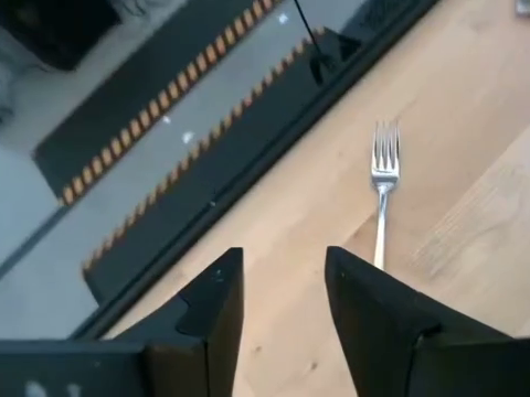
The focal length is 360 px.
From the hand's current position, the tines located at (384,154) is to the right.
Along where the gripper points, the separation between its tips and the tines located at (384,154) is 246 mm.
